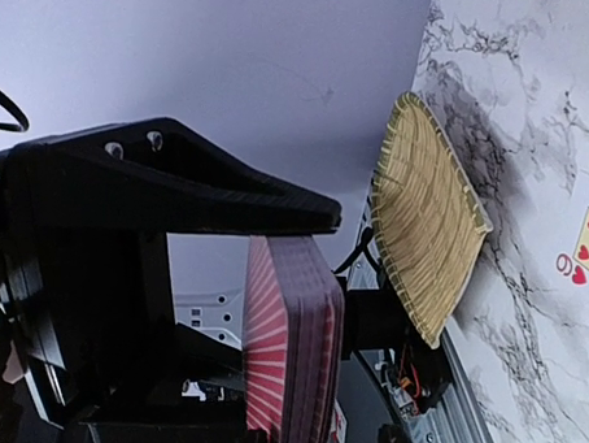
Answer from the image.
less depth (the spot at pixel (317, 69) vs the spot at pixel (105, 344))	the spot at pixel (105, 344)
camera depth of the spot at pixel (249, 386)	13 centimeters
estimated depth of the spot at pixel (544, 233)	24 centimeters
